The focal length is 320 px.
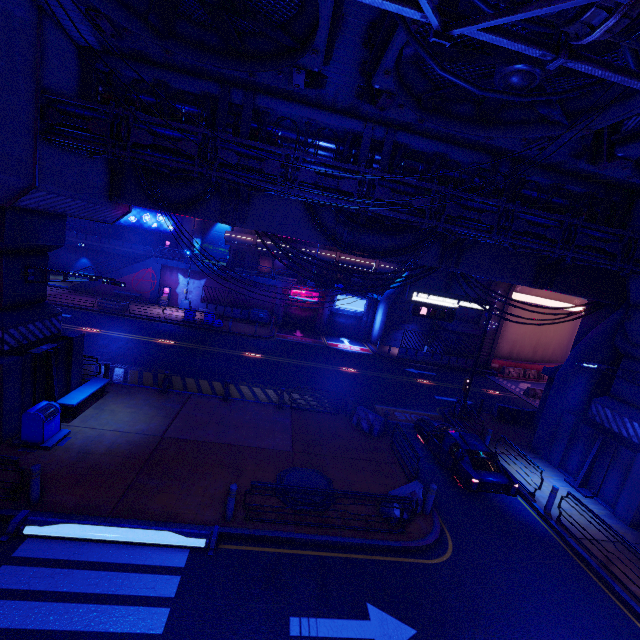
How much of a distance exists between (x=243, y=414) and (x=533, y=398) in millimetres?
25003

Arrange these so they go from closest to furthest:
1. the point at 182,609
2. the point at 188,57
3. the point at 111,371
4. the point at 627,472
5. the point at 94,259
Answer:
the point at 182,609 < the point at 188,57 < the point at 627,472 < the point at 111,371 < the point at 94,259

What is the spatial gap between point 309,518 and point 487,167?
1394cm

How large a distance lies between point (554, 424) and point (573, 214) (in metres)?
10.1

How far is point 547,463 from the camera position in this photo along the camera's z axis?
52.5ft

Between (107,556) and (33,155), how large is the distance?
35.7 ft

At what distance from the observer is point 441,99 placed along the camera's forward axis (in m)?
7.29

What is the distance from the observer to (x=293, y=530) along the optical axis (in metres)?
9.16

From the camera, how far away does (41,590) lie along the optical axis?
6.71 m

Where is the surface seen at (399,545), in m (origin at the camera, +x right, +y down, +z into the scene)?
(2.33, 6.60, 9.37)

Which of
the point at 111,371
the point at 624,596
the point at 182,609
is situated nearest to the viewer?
the point at 182,609

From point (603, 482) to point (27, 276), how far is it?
78.5 feet

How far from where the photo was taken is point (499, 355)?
1342 inches

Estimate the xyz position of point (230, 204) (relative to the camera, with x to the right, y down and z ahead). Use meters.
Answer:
(-3.80, -4.90, 13.58)

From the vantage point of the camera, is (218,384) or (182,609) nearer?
(182,609)

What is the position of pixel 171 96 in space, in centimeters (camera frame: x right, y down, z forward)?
(-546, -822, 1177)

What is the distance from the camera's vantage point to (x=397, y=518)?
970 cm

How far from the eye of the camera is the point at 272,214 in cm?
1384

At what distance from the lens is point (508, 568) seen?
9.56 m

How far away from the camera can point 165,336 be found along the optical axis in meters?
24.3

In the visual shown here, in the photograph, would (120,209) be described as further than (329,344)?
No

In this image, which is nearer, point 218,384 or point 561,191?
point 561,191

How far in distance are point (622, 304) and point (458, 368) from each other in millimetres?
16151
